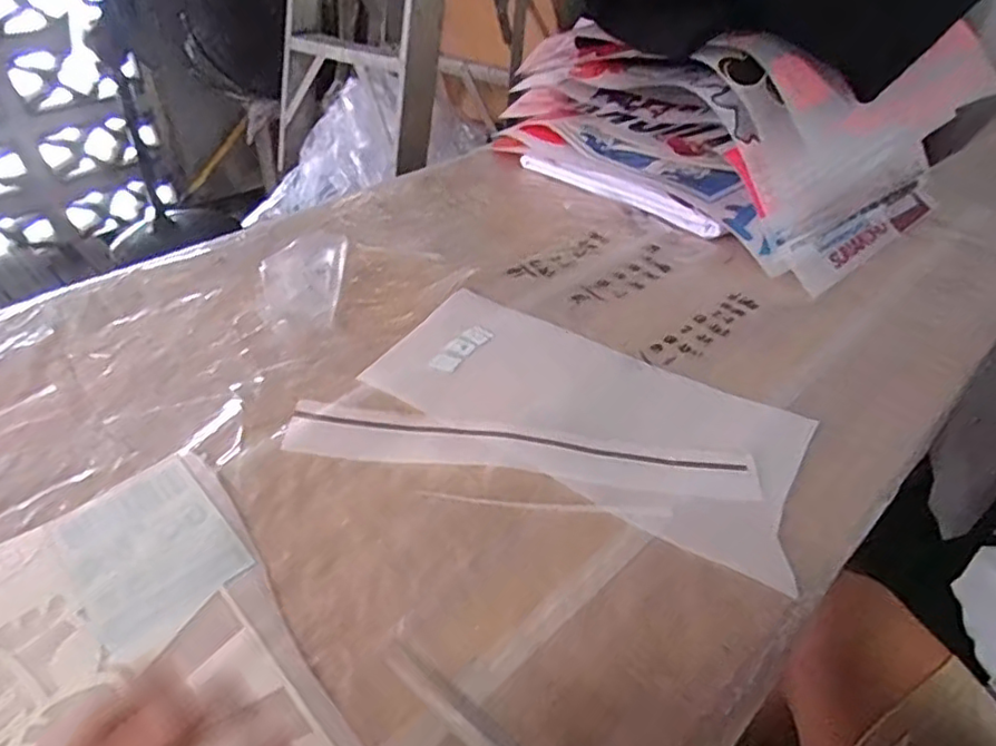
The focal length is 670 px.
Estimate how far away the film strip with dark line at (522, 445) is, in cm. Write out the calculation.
Edges: (287, 427), (759, 482)
Actual size ≈ 29.5 cm
Apparent size = √((759 − 287)² + (482 − 427)²) = 475 px
Distance from the camera = focal length × actual size / apparent size = 670 × 29.5 / 475 = 41.6 cm
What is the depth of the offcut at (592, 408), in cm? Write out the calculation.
Edges: (359, 377), (793, 571)
Actual size ≈ 32.1 cm
Apparent size = √((793 − 359)² + (571 − 377)²) = 475 px
Distance from the camera = focal length × actual size / apparent size = 670 × 32.1 / 475 = 45.3 cm
